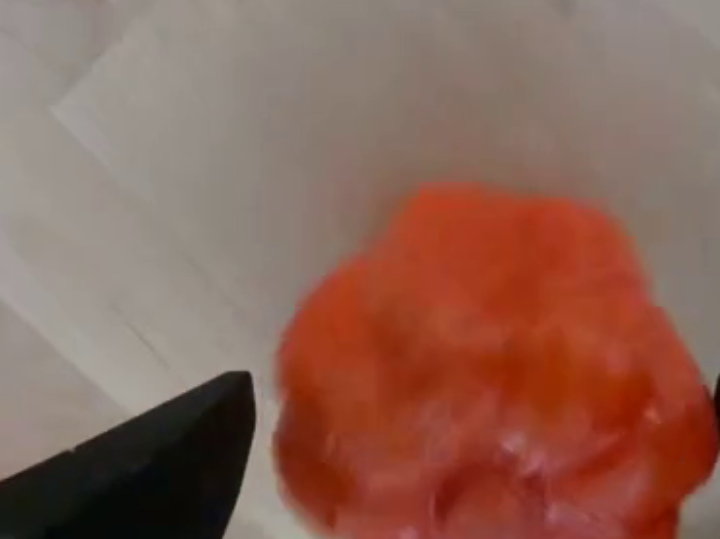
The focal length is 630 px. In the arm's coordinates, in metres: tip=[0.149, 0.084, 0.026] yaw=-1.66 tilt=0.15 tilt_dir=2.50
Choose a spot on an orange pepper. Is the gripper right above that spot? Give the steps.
Orange pepper: pixel (492, 401)
Going straight down, the gripper lands at: (482, 394)
Error right in the image: about 0.001 m
Error up in the image: about 0.011 m
Image right, in the arm's axes = (cos(yaw), sin(yaw)) = (cos(-1.66), sin(-1.66)) = (-0.089, -0.996)
Image up, in the arm's axes = (-sin(yaw), cos(yaw)) = (0.996, -0.089)
Move = error right * image right + error up * image up = 0.001 * (-0.089, -0.996) + 0.011 * (0.996, -0.089) = (0.011, -0.002) m
New position = tip + move = (0.149, 0.084) + (0.011, -0.002) = (0.160, 0.082) m
Length of the move = sqrt(0.011^2 + (-0.002)^2) = 0.011 m
Lined up (within 0.02 m)? 0.011 < 0.02, so yes
